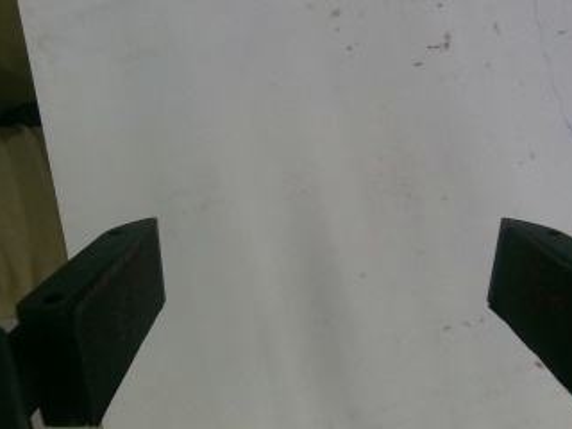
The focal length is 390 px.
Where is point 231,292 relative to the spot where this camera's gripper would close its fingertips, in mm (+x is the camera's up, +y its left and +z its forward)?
(-38, 41, 112)

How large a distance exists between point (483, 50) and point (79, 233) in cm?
26.0

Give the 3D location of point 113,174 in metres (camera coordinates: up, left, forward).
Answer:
(0.024, 0.101, 0.228)

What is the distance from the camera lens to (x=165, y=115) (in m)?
0.228

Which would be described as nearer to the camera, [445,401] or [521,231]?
[521,231]

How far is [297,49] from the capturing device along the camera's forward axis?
9.00 inches

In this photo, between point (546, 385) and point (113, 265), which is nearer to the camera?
point (113, 265)

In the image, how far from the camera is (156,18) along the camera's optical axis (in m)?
0.231

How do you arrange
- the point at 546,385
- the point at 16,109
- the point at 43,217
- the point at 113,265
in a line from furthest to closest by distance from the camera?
the point at 16,109 > the point at 43,217 > the point at 546,385 > the point at 113,265

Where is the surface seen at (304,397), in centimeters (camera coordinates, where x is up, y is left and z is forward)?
(-10.4, -1.1, 22.1)

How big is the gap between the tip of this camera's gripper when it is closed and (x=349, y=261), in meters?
0.116

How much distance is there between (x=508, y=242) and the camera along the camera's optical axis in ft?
0.297

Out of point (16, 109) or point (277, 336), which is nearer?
point (277, 336)

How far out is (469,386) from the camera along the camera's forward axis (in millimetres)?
219

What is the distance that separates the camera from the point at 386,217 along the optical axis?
0.224 m

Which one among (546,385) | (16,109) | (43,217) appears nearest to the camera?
(546,385)

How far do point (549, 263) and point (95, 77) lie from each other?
243 millimetres

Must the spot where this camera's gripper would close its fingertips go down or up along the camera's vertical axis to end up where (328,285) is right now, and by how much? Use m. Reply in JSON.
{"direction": "down", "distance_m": 0.034}

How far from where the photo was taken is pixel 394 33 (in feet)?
0.748

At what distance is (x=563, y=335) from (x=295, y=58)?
19.8cm

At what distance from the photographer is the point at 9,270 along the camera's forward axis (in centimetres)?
32.6

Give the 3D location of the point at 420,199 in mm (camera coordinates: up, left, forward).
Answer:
(9, -78, 224)

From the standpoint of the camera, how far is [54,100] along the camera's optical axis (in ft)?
0.754

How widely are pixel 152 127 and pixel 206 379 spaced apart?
14.9 cm

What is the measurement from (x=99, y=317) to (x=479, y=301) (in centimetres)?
21.3

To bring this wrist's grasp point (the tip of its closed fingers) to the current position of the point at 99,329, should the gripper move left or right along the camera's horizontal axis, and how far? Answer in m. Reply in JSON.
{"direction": "left", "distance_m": 0.043}

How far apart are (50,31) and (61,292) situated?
231mm
